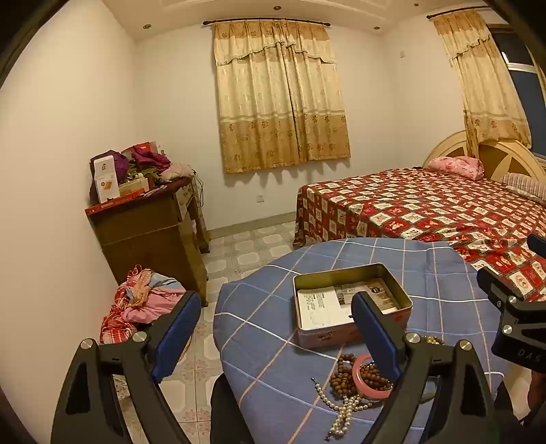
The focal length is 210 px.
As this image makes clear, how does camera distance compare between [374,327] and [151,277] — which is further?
[151,277]

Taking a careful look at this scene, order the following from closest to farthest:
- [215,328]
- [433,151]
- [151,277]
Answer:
[215,328], [151,277], [433,151]

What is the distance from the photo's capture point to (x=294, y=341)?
0.325m

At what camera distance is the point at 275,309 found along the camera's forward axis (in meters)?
0.399

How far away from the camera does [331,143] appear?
90.52 inches

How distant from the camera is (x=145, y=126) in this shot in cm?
175.4

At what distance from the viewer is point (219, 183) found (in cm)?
223.5

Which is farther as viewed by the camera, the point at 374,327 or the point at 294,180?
the point at 294,180

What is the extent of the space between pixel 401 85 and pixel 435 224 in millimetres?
2804

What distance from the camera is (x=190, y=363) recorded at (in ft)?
2.944

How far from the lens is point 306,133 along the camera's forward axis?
7.049 feet

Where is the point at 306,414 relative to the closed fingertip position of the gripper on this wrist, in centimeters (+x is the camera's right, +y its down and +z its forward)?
(4.0, 19.2, 6.1)

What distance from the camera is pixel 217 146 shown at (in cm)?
207.8

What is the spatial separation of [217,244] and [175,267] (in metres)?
1.094

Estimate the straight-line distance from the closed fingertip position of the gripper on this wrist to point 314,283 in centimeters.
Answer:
32.8

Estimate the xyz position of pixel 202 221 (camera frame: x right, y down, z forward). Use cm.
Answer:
(-75.0, -14.4, 206.7)

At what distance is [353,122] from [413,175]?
122.3 cm

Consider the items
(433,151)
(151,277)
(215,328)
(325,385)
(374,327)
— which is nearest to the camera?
(374,327)

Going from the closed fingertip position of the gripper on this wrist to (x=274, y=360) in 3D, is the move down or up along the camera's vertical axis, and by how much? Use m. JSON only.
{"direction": "down", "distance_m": 0.160}

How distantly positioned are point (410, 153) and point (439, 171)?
38.20 inches

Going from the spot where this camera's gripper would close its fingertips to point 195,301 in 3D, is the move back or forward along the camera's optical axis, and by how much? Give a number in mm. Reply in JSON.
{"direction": "back", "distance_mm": 23}

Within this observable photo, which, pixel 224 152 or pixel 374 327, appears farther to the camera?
pixel 224 152

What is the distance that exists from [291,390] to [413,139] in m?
3.155

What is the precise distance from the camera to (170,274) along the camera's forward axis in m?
1.195

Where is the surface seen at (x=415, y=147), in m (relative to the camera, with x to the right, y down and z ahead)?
(1.935, -1.214, 2.249)

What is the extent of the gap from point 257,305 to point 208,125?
7.052 feet

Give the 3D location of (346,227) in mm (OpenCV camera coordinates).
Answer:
(366, -39, 1037)
